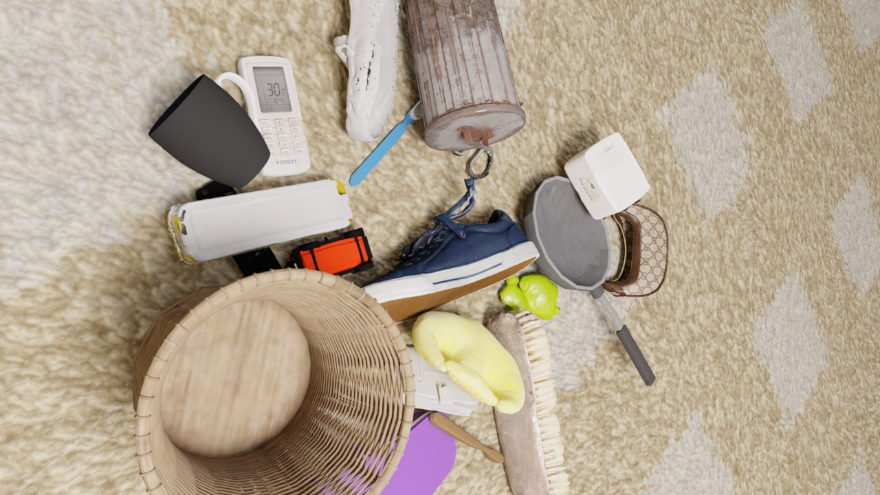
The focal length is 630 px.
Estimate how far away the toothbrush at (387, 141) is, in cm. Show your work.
Edge pixels: (420, 106), (349, 183)
True size parallel to the image plane ≈ 13.6 cm
Size in the image = √((420 - 349)² + (183 - 106)²) = 105 px
Distance from the camera = focal length · true size / size in the image = 630 · 13.6 / 105 = 81.6 cm
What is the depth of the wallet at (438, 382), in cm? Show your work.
Edge pixels: (407, 350), (478, 406)
True size parallel to the image plane ≈ 11.4 cm
Size in the image = √((478 - 407)² + (406 - 350)²) = 90 px
Distance from the camera = focal length · true size / size in the image = 630 · 11.4 / 90 = 79.8 cm
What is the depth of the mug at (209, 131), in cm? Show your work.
Edge pixels: (173, 101), (259, 173)
True size parallel to the image plane ≈ 11.7 cm
Size in the image = √((259 - 173)² + (173 - 101)²) = 112 px
Distance from the camera = focal length · true size / size in the image = 630 · 11.7 / 112 = 65.8 cm
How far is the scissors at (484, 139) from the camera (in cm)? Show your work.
Edge pixels: (520, 105), (469, 176)
True size parallel to the image plane ≈ 12.9 cm
Size in the image = √((520 - 469)² + (176 - 105)²) = 87 px
Distance from the camera = focal length · true size / size in the image = 630 · 12.9 / 87 = 93.4 cm
